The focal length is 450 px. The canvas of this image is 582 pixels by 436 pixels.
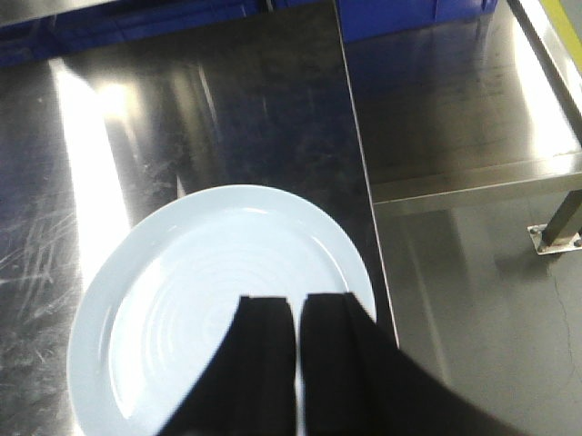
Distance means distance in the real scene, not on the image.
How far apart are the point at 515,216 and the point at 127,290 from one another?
105.9 cm

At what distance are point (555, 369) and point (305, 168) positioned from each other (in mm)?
884

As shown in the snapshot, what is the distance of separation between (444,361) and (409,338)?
8.5cm

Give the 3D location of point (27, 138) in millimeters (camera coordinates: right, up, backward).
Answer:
(-236, 59, -417)

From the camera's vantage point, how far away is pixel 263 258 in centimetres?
30.2

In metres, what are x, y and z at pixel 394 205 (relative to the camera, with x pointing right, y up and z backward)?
(0.177, -0.004, -0.767)

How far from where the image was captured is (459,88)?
2.932 ft

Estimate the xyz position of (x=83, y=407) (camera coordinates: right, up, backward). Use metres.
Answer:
(-0.116, -0.116, -0.261)

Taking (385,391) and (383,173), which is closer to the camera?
(385,391)

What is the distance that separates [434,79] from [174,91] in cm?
66.1

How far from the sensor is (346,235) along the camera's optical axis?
278 mm

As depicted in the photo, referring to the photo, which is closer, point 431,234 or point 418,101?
point 418,101

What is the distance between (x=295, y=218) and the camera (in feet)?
0.999

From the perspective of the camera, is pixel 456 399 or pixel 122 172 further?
pixel 122 172

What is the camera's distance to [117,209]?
35.5 centimetres

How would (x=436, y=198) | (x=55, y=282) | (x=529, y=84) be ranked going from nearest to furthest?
(x=55, y=282) → (x=436, y=198) → (x=529, y=84)

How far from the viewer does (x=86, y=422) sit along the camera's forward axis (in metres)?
0.255

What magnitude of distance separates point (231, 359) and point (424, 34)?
1.044 m

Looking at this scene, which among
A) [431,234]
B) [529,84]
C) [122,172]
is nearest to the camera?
[122,172]

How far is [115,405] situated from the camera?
26.9cm

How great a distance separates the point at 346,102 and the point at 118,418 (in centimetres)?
27.1

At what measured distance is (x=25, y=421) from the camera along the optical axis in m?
0.281

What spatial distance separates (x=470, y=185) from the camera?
0.757m
